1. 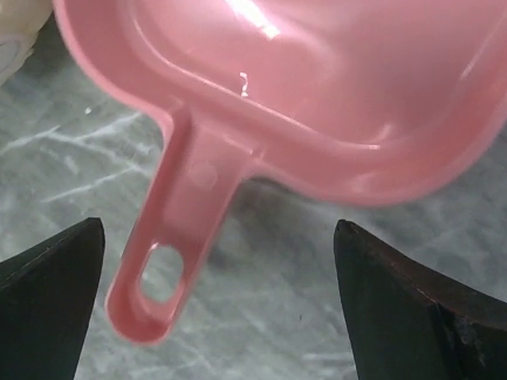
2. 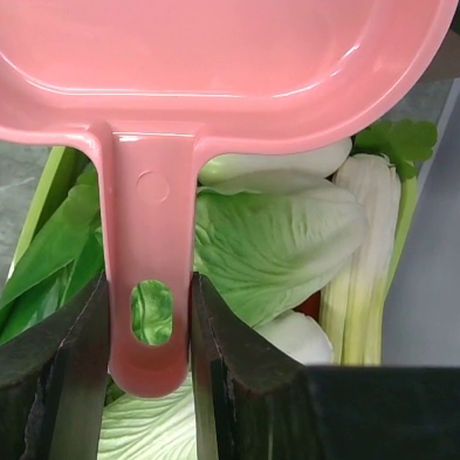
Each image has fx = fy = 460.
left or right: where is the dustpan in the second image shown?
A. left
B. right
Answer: A
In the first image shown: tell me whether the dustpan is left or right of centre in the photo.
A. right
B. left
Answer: A
